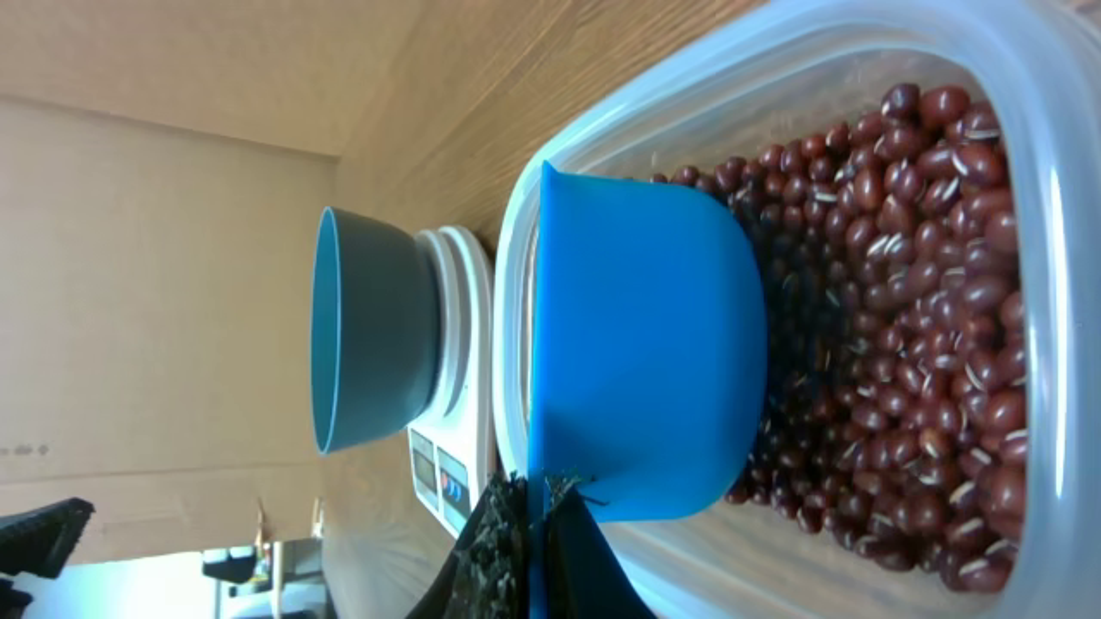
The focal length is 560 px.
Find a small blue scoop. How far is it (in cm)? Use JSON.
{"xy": [651, 334], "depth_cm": 10.6}
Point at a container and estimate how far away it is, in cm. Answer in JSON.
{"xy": [793, 69], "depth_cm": 10.1}
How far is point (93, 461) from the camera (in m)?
0.978
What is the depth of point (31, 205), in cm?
90.5
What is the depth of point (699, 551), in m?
0.207
